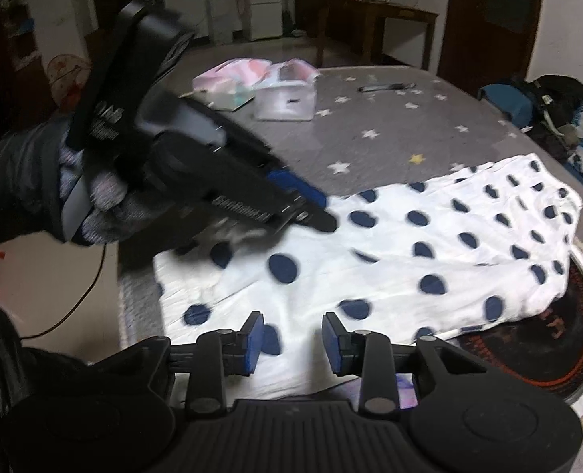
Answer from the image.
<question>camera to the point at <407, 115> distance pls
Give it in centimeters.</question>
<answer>roughly 43.7 centimeters</answer>
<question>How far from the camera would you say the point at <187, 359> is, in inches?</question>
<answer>roughly 3.4 inches</answer>
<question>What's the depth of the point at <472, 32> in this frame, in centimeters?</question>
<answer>roughly 166.6 centimeters</answer>
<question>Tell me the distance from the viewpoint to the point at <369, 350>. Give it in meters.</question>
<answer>roughly 0.085 meters</answer>
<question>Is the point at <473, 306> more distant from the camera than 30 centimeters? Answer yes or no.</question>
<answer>no</answer>
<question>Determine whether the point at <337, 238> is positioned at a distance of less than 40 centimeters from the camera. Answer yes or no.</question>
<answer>yes</answer>
